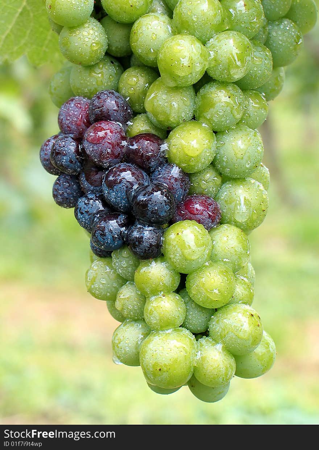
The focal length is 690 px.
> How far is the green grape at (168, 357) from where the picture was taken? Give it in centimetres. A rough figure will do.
20 cm.
